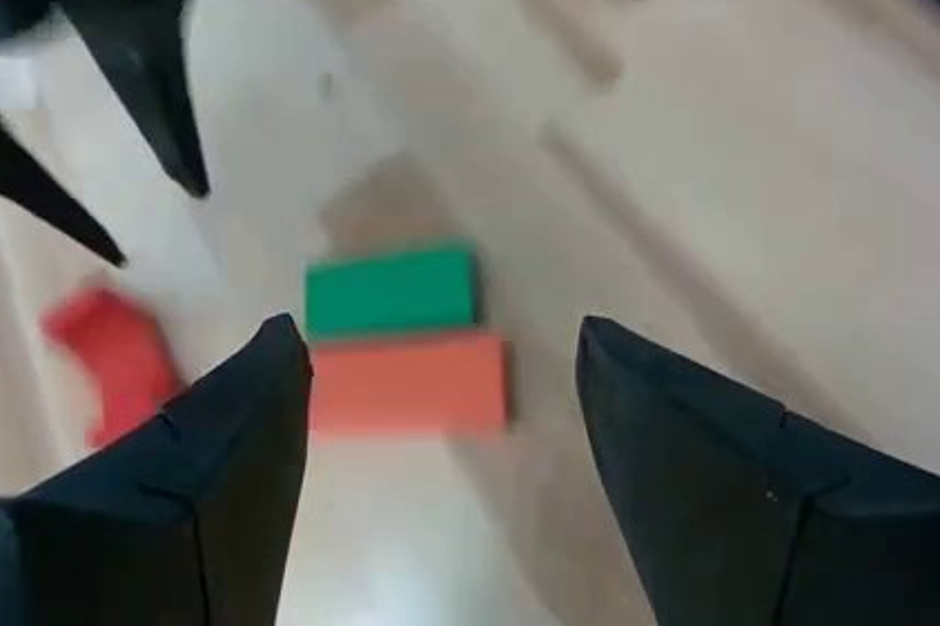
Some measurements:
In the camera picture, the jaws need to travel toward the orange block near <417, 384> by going down.
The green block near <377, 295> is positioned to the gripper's left.
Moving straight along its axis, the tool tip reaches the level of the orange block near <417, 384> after 10.9 centimetres.
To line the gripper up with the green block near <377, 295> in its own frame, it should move 1.0 centimetres to the left and 5.2 centimetres down.
